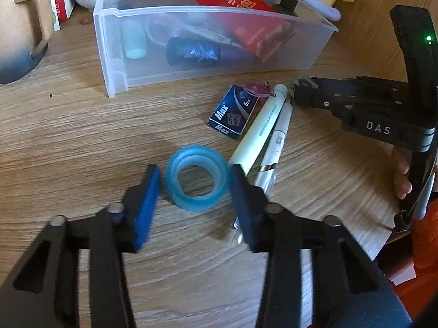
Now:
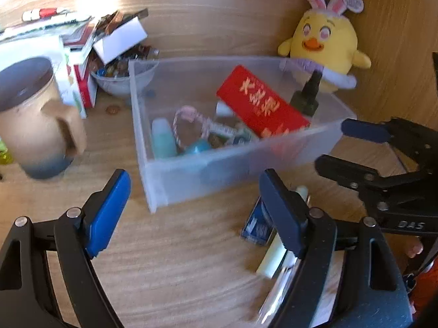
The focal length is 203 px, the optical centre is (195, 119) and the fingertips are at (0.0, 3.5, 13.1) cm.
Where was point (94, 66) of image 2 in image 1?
out of view
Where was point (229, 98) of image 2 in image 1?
out of view
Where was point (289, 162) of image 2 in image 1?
[264, 60]
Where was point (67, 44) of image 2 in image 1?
out of view
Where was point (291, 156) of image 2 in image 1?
[267, 54]
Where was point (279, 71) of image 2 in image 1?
out of view
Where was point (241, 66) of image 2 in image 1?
out of view
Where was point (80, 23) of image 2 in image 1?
out of view
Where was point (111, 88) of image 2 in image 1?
out of view
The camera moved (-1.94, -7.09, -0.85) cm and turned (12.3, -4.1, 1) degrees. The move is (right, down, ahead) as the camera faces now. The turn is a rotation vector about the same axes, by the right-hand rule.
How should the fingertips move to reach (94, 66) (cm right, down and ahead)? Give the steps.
Same point in image 1: out of view, so can't triangulate
Depth ≈ 25.8 cm
Right of the camera ≈ -14.5 cm
Down from the camera ≈ -7.6 cm
Offset = (right, down, depth) − fingertips = (-14.5, -7.6, 25.8) − (0.0, 3.5, 13.1) = (-14.5, -11.1, 12.7) cm
Between the fingers? no
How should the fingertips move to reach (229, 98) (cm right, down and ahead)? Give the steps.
Same point in image 1: out of view, so can't triangulate
Depth ≈ 26.6 cm
Right of the camera = (x − centre x) × depth ÷ focal length = (229 − 195) × 26.6 ÷ 203 = 4.5 cm
Down from the camera = (y − centre y) × depth ÷ focal length = (98 − 119) × 26.6 ÷ 203 = -2.8 cm
Offset = (right, down, depth) − fingertips = (4.5, -2.8, 26.6) − (0.0, 3.5, 13.1) = (4.5, -6.3, 13.5) cm
Between the fingers? no
